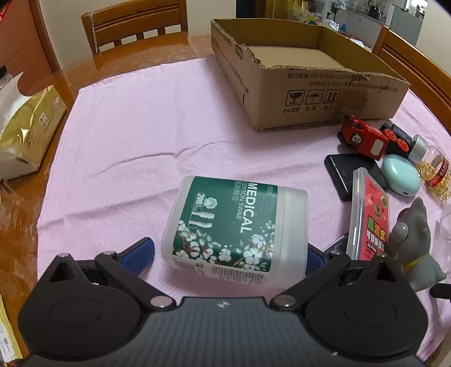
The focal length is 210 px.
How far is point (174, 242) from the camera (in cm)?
11.2
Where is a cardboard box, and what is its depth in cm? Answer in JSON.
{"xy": [292, 74], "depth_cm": 15.8}
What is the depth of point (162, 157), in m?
0.196
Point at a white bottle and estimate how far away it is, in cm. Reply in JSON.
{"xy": [237, 231], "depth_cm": 11.3}
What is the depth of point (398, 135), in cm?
18.7
